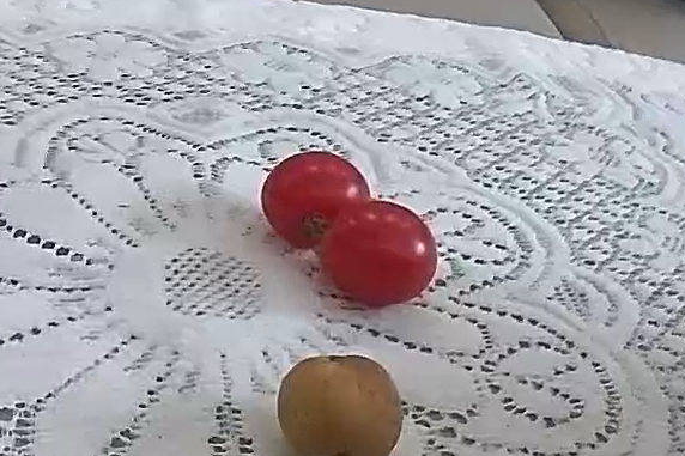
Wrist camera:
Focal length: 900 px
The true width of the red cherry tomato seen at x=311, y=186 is 3 centimeters.
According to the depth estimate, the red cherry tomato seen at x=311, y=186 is 25 centimeters from the camera.
